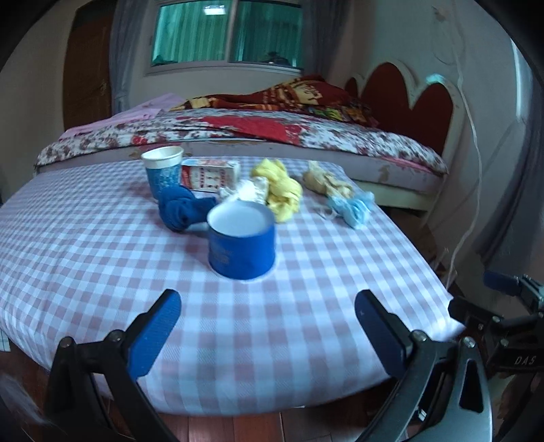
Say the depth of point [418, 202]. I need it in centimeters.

About 81.5 cm

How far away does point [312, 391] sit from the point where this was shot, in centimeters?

About 12.7 cm

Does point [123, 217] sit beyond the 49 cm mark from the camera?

No

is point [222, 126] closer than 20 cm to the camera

No

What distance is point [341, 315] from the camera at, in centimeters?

About 17.7 cm

